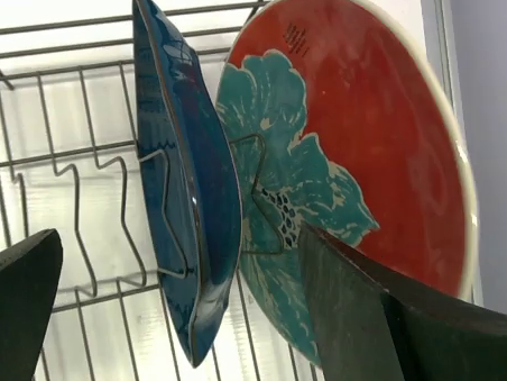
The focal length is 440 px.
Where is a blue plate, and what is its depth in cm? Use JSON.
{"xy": [184, 151], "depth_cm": 19.9}
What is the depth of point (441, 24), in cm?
44.1
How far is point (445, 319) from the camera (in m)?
0.071
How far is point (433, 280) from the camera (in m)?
0.183
